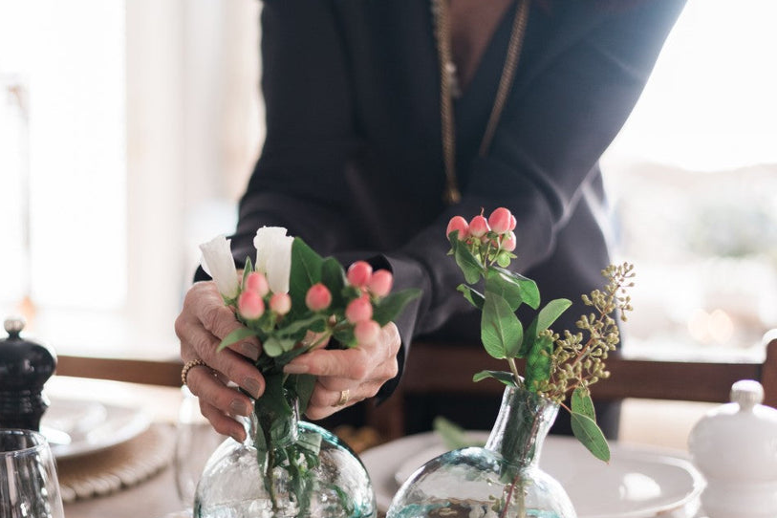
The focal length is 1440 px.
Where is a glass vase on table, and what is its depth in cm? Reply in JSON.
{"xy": [285, 508], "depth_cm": 93.4}
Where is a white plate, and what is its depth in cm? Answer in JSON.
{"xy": [573, 470], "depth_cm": 119.8}
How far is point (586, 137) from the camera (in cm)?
133.2
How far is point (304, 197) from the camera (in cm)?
145.2
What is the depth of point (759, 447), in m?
0.83
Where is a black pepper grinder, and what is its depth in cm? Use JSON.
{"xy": [10, 413], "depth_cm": 113.9}
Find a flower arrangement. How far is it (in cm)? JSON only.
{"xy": [538, 349], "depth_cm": 90.6}
